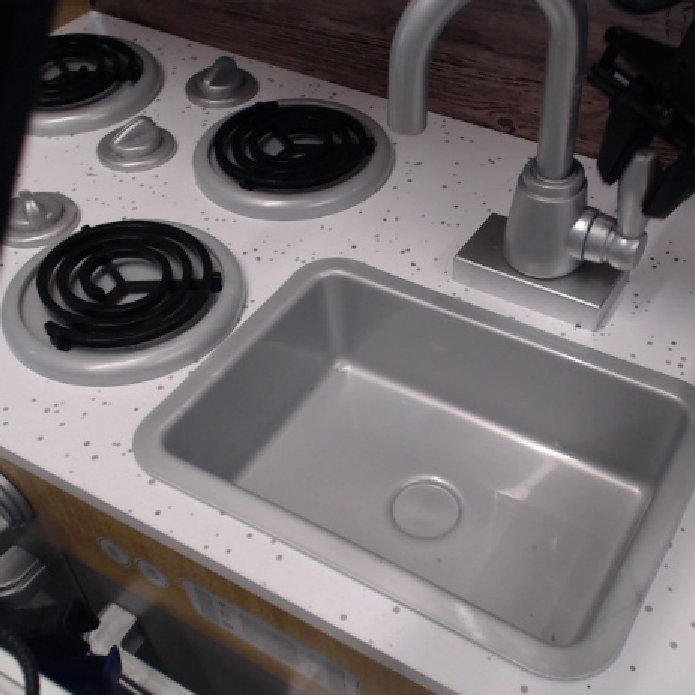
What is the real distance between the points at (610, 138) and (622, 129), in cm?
1.0
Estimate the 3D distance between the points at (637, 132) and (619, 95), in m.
0.020
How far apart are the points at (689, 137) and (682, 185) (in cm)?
2.2
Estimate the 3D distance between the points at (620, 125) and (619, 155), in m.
0.017
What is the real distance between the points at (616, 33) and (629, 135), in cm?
4.7
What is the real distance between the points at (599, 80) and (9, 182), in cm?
35.4
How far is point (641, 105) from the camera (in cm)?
43.2
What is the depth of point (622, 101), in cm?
42.9
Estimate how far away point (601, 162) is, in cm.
46.0
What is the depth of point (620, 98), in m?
0.429
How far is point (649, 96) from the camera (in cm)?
43.2
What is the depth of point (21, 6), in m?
0.130
